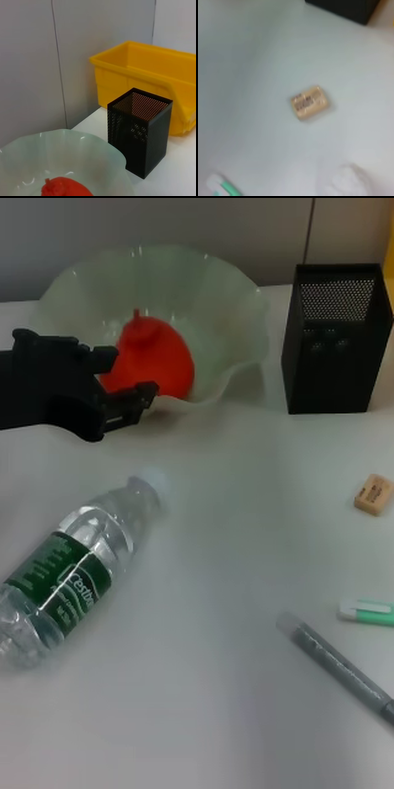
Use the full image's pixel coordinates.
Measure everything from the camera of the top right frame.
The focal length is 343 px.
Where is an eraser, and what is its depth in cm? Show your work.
Location: (309, 102)
Edges: (293, 110), (326, 94)
Span in pixels = sqrt((326 - 293)^2 + (110 - 94)^2) = 37 px
Actual span ≈ 3.4 cm
Depth = focal length * actual span / span in pixels = 343 * 3.4 / 37 = 31.5 cm
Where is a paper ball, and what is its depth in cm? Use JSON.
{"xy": [344, 182], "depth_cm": 28.9}
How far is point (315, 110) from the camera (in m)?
0.314
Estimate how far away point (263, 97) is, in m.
0.343
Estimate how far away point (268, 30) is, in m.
0.369
